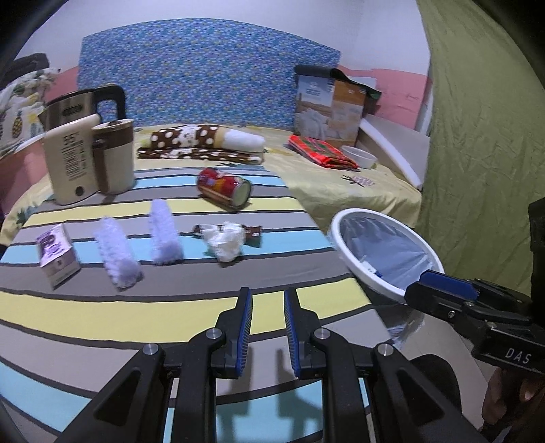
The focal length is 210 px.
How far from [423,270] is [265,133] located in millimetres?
1246

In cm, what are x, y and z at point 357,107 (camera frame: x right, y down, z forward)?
(56.7, -85.4, 107.7)

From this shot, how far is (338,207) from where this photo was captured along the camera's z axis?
70.5 centimetres

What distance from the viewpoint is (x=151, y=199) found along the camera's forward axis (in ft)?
1.041

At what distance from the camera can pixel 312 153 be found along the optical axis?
90.4 cm

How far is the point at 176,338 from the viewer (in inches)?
6.03

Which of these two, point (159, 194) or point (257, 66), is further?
point (257, 66)

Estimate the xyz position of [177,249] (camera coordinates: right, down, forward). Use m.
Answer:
(-0.102, 0.011, 0.214)

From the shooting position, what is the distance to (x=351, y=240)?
1.410ft

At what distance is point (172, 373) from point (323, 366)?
5.7 cm

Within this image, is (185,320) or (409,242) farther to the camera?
(409,242)

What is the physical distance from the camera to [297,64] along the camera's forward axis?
3.699 ft

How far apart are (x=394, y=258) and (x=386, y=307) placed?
18.4 centimetres

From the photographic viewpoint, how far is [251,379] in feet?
0.455

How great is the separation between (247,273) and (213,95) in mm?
1382

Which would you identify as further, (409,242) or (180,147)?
(180,147)

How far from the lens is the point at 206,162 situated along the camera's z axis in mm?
692
